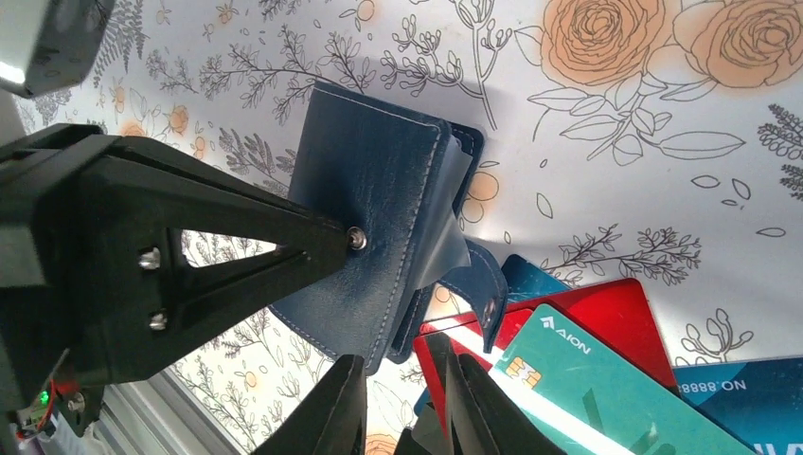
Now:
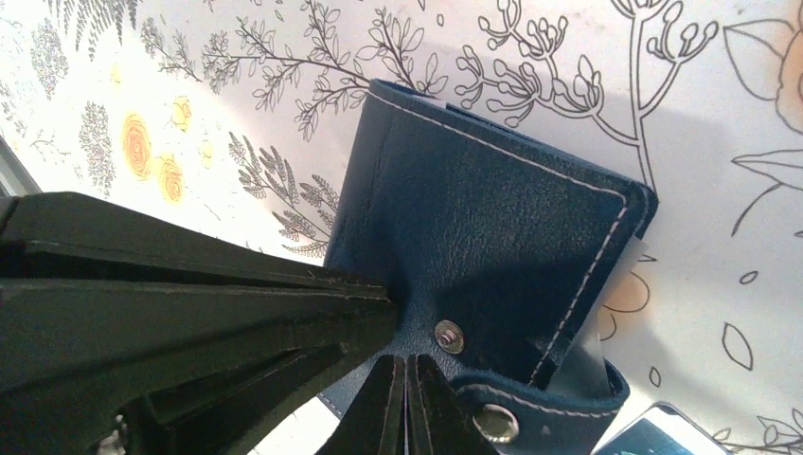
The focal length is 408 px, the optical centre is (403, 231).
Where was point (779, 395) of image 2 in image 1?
[567, 229]
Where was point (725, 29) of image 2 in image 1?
[515, 32]
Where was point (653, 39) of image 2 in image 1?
[483, 38]
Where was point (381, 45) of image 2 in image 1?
[333, 55]
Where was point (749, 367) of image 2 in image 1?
[551, 216]
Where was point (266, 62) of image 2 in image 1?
[251, 73]
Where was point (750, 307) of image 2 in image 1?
[546, 180]
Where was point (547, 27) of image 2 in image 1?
[430, 36]
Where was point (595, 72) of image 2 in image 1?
[457, 59]
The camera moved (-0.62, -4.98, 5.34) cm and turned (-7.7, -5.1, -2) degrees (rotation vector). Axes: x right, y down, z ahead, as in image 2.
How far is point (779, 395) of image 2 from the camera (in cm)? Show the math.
Match in image 1: (567, 229)
Lens distortion: small
Corrected for the turn = (567, 229) rotated by (7.7, 5.1, 2) degrees = (614, 179)
Disparity in y = 179 - 395 = -216 px
Pixels from centre = 179 - 231 = -52 px
Depth = (focal length * move down - pixels from centre * move ahead) / disparity = (408 * (-4.98) - (-52) * 5.34) / (-216) = (-2031.84 - (-277.68)) / (-216) = -1754.16 / (-216) = 8.1 cm
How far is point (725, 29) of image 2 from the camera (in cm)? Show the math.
Match in image 1: (515, 32)
Lens distortion: small
Corrected for the turn = (515, 32) rotated by (7.7, 5.1, 2) degrees = (575, -44)
Disparity in x = 575 - 725 = -150 px
Pixels from centre = 575 - 403 = 172 px
Depth = (focal length * move right - pixels from centre * move ahead) / disparity = (408 * (-0.62) - 172 * 5.34) / (-150) = (-252.96 - 918.48) / (-150) = -1171.44 / (-150) = 7.8 cm
